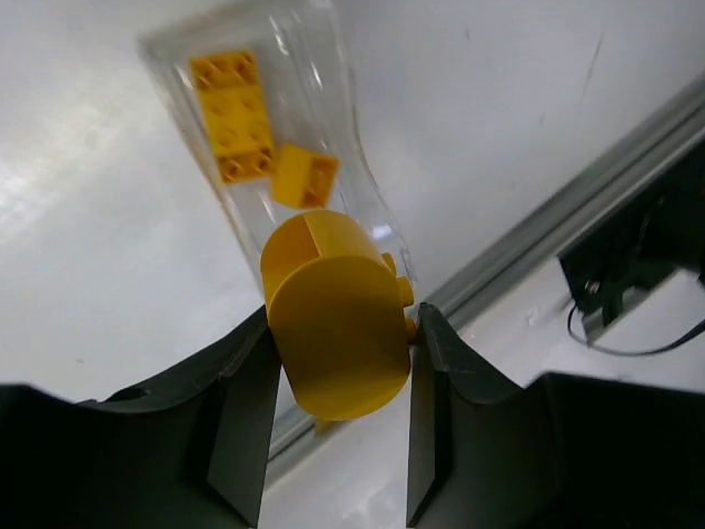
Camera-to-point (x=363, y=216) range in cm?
28.9 centimetres
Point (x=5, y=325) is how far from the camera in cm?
23.8 centimetres
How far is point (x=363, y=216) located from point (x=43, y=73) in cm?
18.4 centimetres
